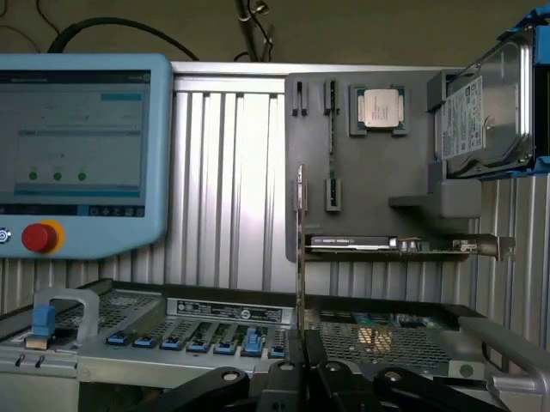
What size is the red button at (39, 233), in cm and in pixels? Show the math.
Physical size ≈ 3.0 cm
Opposite edges: (39, 223), (39, 252)
Apparent size = 252 - 223 = 29 px
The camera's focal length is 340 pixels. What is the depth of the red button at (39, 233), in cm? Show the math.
Depth = focal length * physical size / apparent size = 340 * 3.0 / 29 = 35.2 cm
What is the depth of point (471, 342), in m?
0.301
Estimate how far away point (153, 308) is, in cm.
34.3
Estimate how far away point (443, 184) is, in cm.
24.5
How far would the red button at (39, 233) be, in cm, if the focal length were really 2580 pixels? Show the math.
Depth = focal length * physical size / apparent size = 2580 * 3.0 / 29 = 266.9 cm
